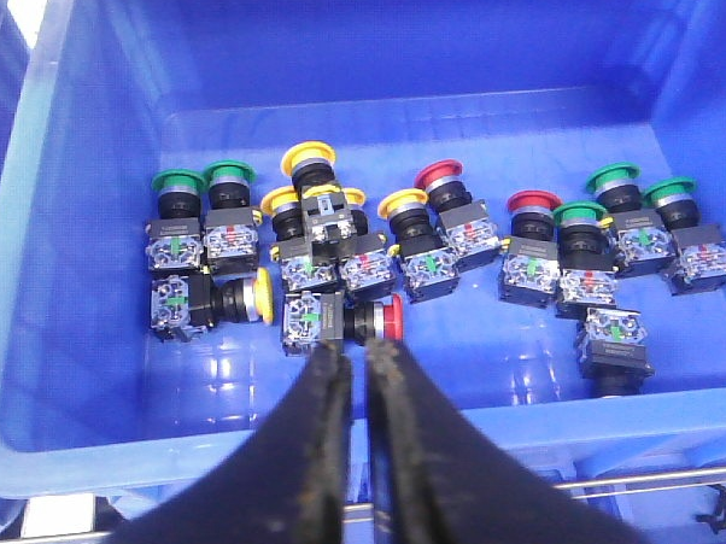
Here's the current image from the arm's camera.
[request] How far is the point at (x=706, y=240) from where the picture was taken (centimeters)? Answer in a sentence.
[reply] In this image, the depth of the point at (x=706, y=240) is roughly 40.4 cm.
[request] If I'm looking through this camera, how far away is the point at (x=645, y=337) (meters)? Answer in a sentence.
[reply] Relative to the camera, the point at (x=645, y=337) sits at a depth of 0.403 m.
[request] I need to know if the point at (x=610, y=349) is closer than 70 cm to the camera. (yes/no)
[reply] yes
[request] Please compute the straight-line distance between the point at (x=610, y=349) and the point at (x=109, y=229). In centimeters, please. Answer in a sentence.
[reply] The vector from the point at (x=610, y=349) to the point at (x=109, y=229) has a length of 30.7 cm.
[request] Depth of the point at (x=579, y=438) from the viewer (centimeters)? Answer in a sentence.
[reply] In this image, the depth of the point at (x=579, y=438) is roughly 21.9 cm.
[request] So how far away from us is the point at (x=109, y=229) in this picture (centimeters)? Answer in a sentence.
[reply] The point at (x=109, y=229) is at a depth of 34.1 cm.
